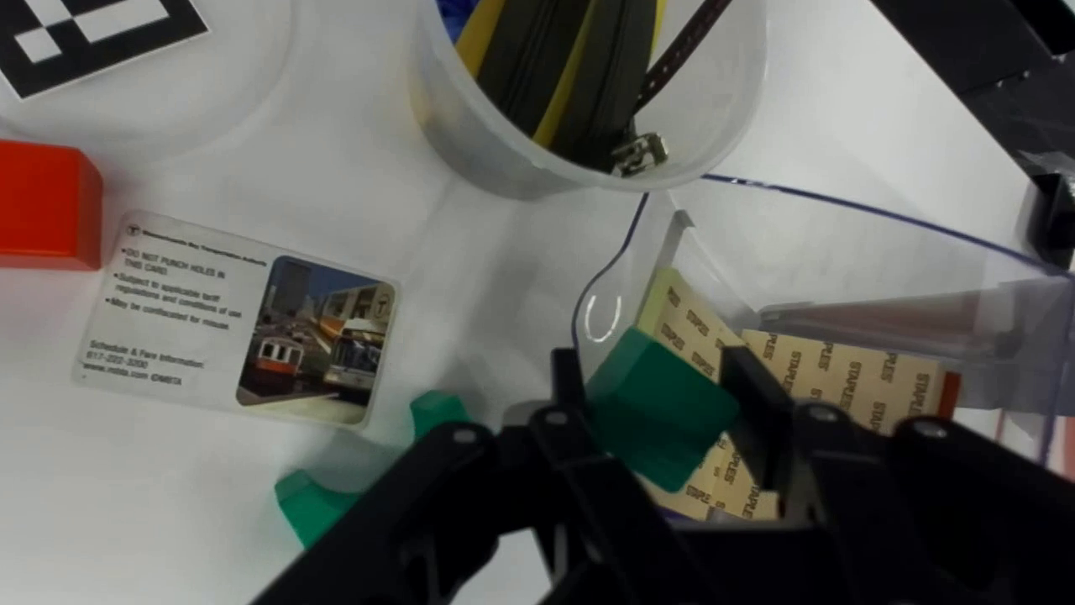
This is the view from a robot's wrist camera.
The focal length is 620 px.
A grasp on the card seen at (x=240, y=326) requires a jaw opening of about 5.4 cm.
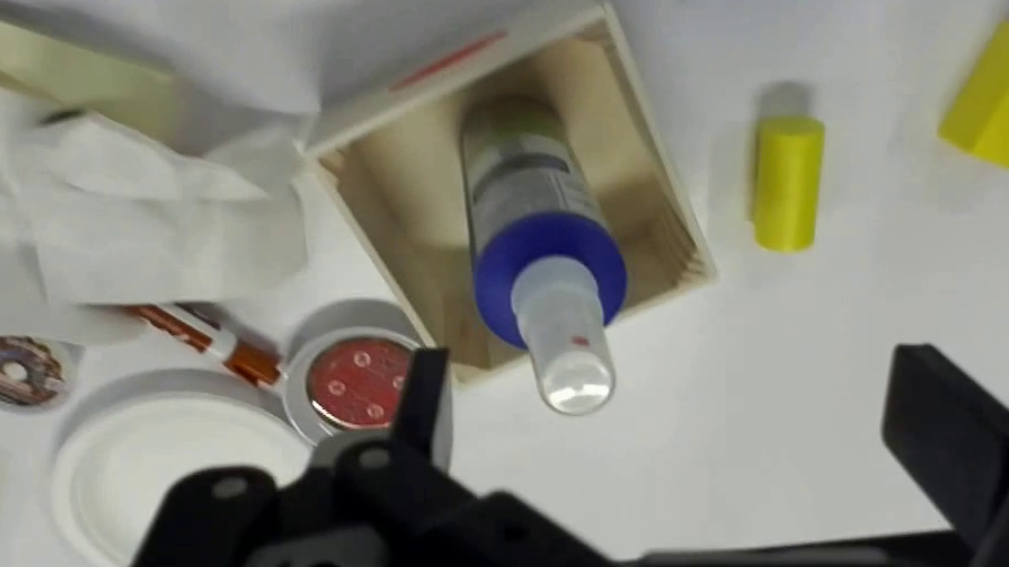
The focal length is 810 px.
A grasp on the yellow cylinder seen at (x=791, y=133) requires a jaw opening of about 3.0 cm.
